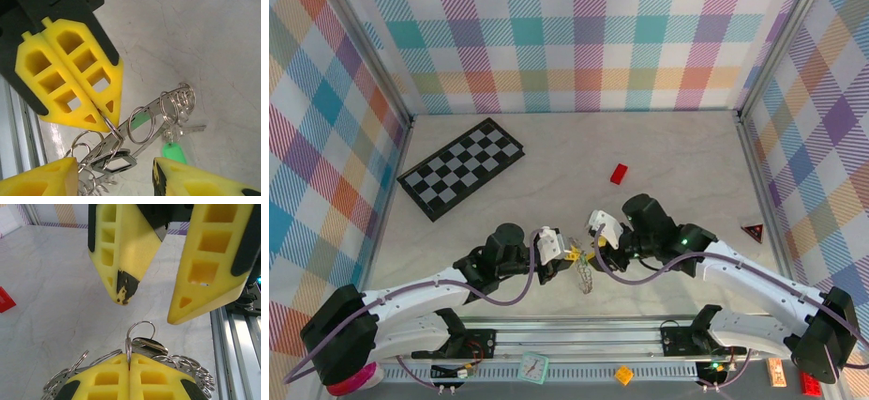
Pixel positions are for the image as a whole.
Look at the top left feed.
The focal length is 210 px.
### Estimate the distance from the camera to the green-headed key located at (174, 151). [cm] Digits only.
24.4

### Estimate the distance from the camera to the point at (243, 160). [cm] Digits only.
24.9

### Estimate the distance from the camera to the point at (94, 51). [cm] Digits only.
10.1

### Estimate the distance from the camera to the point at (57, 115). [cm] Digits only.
10.3

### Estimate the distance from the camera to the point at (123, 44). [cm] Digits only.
31.6

